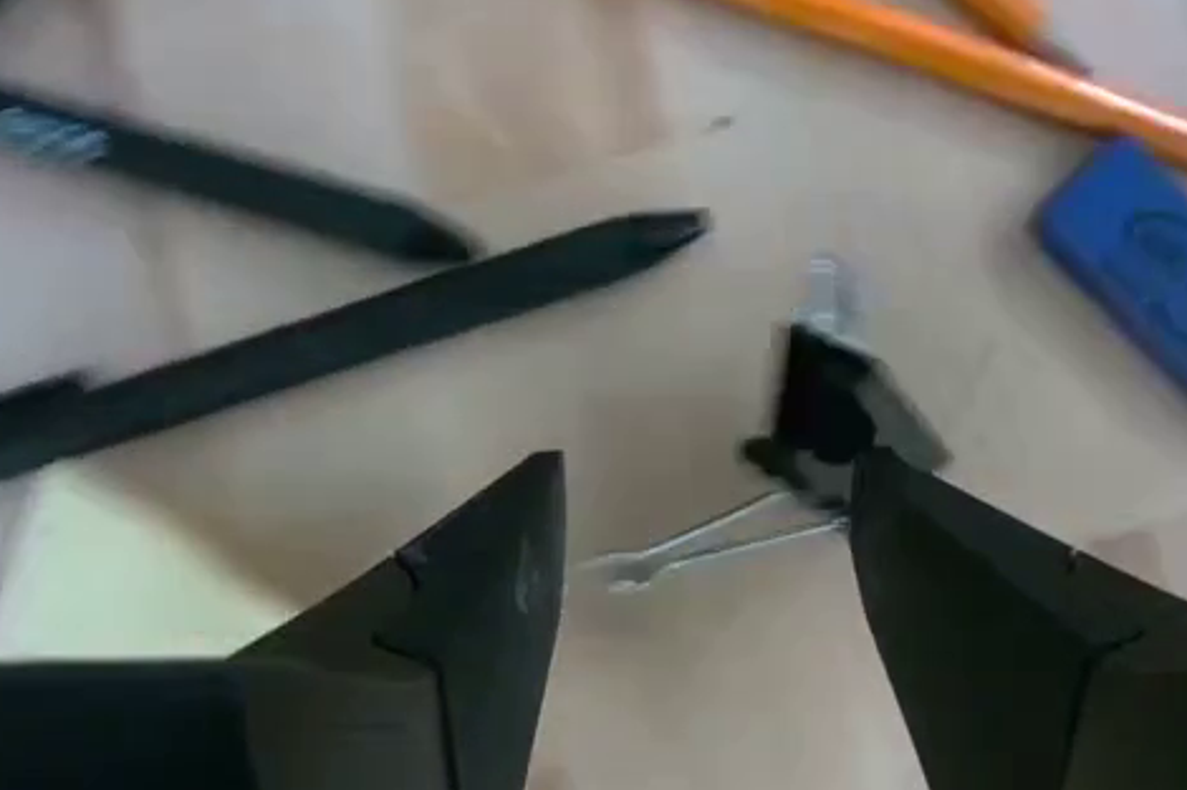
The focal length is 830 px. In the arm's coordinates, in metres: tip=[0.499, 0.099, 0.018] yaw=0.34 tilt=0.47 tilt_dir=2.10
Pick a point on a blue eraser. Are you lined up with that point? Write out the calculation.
Blue eraser: pixel (1180, 286)
Spot straight below the gripper: (723, 485)
Gap right in the image: about 0.073 m
Gap up in the image: about 0.032 m
Image right, in the arm's axes = (cos(yaw), sin(yaw)) = (cos(0.34), sin(0.34)) = (0.943, 0.333)
Image up, in the arm's axes = (-sin(yaw), cos(yaw)) = (-0.333, 0.943)
Move = gap right * image right + gap up * image up = 0.073 * (0.943, 0.333) + 0.032 * (-0.333, 0.943) = (0.058, 0.054) m
Goal = tip + move = (0.499, 0.099) + (0.058, 0.054) = (0.557, 0.153) m
Distance to move = sqrt(0.058^2 + 0.054^2) = 0.079 m
Lined up (within 0.02 m)? 0.079 >= 0.02, so no
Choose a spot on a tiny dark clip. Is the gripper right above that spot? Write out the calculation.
Tiny dark clip: pixel (829, 417)
Spot straight below the gripper: (723, 485)
Gap right in the image: about 0.017 m
Gap up in the image: about 0.011 m
Image right, in the arm's axes = (cos(yaw), sin(yaw)) = (cos(0.34), sin(0.34)) = (0.943, 0.333)
Image up, in the arm's axes = (-sin(yaw), cos(yaw)) = (-0.333, 0.943)
Move = gap right * image right + gap up * image up = 0.017 * (0.943, 0.333) + 0.011 * (-0.333, 0.943) = (0.012, 0.016) m
Goal = tip + move = (0.499, 0.099) + (0.012, 0.016) = (0.511, 0.115) m
Distance to move = sqrt(0.012^2 + 0.016^2) = 0.02000 m
Lined up (within 0.02 m)? 0.02000 >= 0.02, so no
